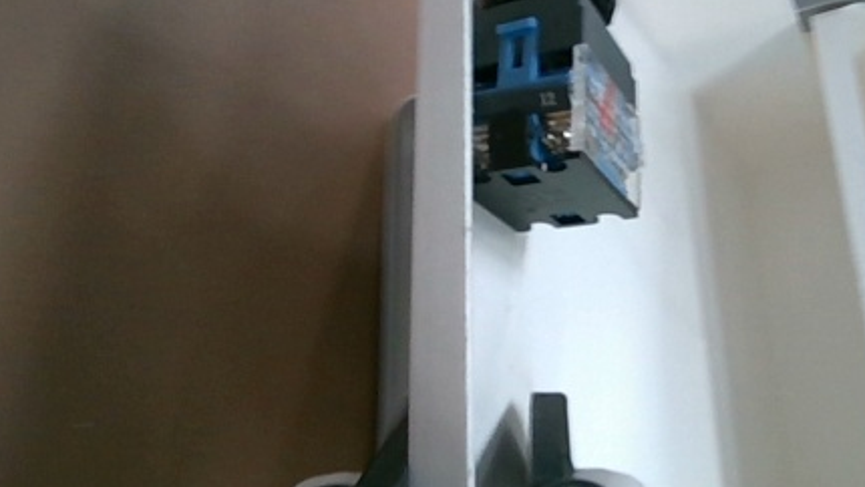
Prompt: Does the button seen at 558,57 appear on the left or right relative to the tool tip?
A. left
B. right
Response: B. right

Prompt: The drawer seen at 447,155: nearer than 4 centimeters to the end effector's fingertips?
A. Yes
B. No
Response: B. No

